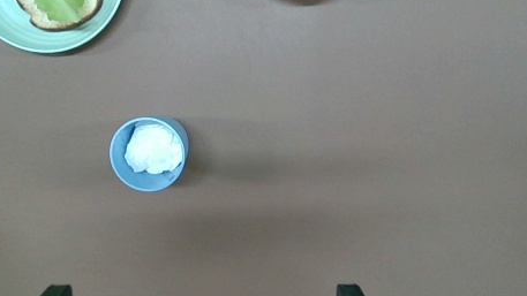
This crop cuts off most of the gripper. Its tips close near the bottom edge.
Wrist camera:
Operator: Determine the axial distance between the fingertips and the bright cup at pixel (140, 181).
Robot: About 32.9 centimetres.
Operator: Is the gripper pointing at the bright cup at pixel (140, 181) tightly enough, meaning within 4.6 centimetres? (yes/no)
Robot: No.
